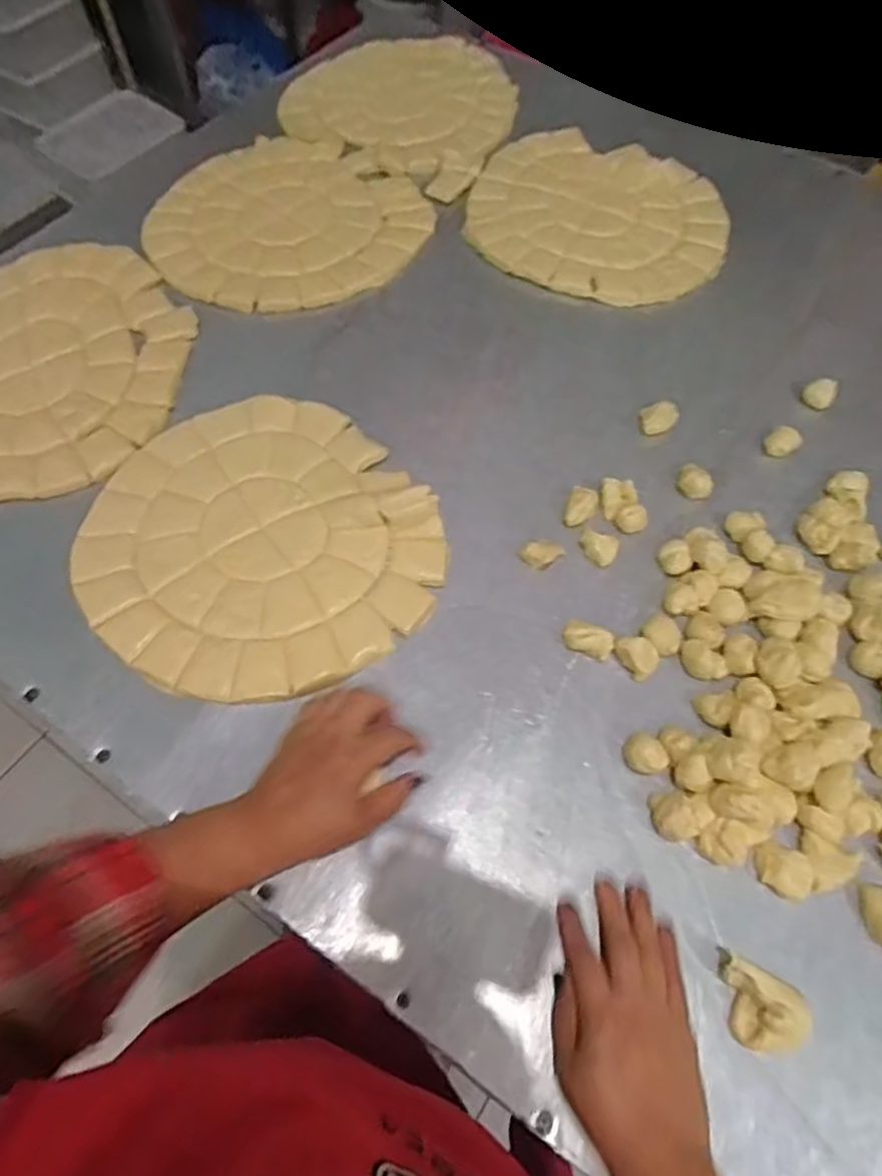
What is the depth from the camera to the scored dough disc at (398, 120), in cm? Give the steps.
Opposite edges: (315, 66), (500, 145)
Actual size across the view ≈ 27.7 cm
Size in pixels = sqrt((500 - 315)^2 + (145 - 66)^2) = 201 px
Focal length ≈ 670 px
Depth = focal length * actual size / size in pixels = 670 * 27.7 / 201 = 92.3 cm
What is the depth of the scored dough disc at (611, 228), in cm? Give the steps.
Opposite edges: (472, 186), (726, 255)
Actual size across the view ≈ 31.6 cm
Size in pixels = sqrt((726 - 472)^2 + (255 - 186)^2) = 263 px
Depth = focal length * actual size / size in pixels = 670 * 31.6 / 263 = 80.5 cm
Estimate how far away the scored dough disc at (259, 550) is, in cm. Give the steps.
Opposite edges: (69, 552), (448, 552)
Actual size across the view ≈ 33.0 cm
Size in pixels = 448 - 69 = 379 px
Depth = focal length * actual size / size in pixels = 670 * 33.0 / 379 = 58.3 cm
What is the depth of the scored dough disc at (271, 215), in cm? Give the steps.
Opposite edges: (154, 203), (413, 259)
Actual size across the view ≈ 31.3 cm
Size in pixels = sqrt((413 - 154)^2 + (259 - 203)^2) = 265 px
Depth = focal length * actual size / size in pixels = 670 * 31.3 / 265 = 79.1 cm
